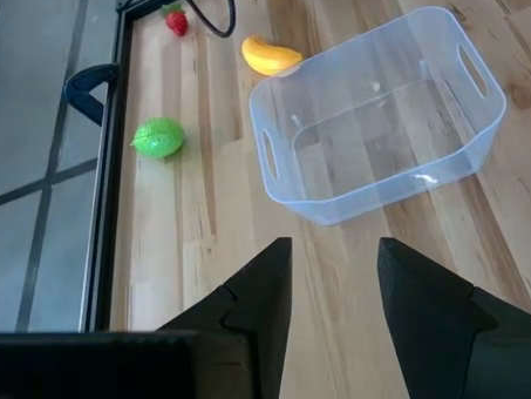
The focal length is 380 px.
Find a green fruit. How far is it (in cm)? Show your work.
Location: (160, 134)
Edges: (137, 128), (181, 145)
Span in pixels = √((181 − 137)² + (145 − 128)²) = 47 px
Physical span ≈ 5.5 cm
Distance = focal length × physical span ÷ span in pixels = 380 × 5.5 ÷ 47 = 44.5 cm
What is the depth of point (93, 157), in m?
2.002
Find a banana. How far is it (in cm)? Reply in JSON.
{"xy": [270, 59], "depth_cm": 46.0}
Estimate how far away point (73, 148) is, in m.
2.099
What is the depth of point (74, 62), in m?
2.491
